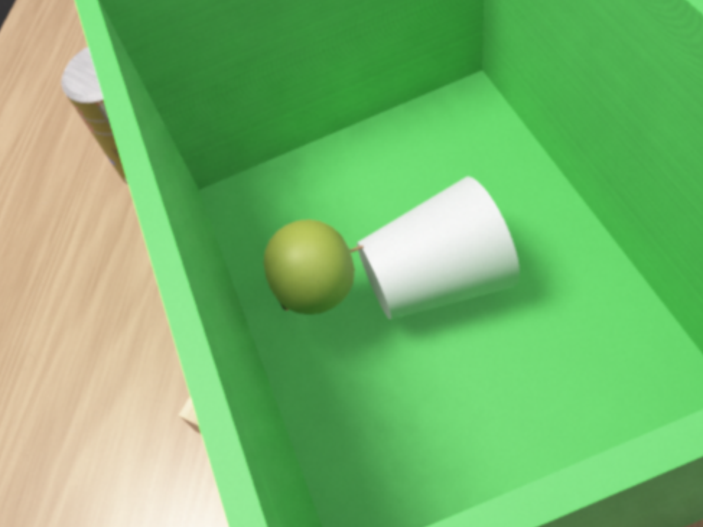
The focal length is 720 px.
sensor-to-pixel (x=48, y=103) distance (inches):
28
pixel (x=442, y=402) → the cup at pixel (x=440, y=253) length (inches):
4
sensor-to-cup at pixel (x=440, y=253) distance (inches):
19
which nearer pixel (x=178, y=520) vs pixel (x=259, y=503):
pixel (x=259, y=503)
